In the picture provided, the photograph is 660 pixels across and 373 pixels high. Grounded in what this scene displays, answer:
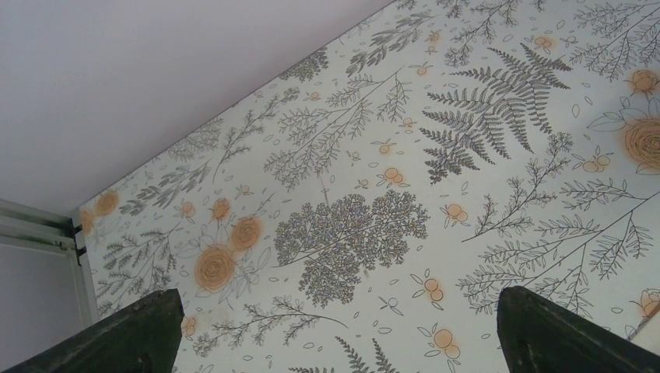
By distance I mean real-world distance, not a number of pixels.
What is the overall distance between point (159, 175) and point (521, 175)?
1.134ft

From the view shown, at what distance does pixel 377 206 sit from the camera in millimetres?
283

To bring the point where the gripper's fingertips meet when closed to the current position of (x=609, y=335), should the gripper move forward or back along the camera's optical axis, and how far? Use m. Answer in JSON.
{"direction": "back", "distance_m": 0.032}

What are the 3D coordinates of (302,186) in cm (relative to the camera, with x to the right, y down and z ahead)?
(-2.6, 0.1, 30.8)

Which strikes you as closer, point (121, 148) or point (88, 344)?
point (88, 344)

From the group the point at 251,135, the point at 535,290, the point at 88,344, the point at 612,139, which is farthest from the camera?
the point at 251,135

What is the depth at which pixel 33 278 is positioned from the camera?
33.1 cm

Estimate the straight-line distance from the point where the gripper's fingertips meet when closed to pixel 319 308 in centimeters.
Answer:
18.2

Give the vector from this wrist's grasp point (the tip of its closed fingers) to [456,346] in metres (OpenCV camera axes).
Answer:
(0.085, 0.077, 0.137)

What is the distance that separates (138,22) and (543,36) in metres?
0.35

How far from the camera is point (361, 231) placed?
279 mm

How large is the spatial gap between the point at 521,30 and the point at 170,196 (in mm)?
376

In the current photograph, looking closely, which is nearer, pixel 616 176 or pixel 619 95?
pixel 616 176

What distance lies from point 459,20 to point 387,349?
0.31 m

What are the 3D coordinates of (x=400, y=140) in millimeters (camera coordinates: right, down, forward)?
(61, -40, 300)

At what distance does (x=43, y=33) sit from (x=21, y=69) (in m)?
0.04

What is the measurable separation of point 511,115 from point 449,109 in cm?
5.1

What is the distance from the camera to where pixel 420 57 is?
326 millimetres

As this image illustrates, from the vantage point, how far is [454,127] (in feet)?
0.96

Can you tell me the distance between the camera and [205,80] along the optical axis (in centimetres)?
34.2

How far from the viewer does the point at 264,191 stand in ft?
1.04

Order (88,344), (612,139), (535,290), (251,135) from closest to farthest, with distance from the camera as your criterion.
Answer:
(88,344) < (535,290) < (612,139) < (251,135)

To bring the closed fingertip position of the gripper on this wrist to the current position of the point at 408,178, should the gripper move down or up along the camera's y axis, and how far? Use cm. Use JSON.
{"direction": "up", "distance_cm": 4.1}

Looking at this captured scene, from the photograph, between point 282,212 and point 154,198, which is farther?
point 154,198

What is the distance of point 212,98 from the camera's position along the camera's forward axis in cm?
36.0

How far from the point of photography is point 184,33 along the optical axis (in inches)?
11.75

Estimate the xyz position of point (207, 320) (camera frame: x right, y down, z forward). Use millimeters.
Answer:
(-106, 115, 285)
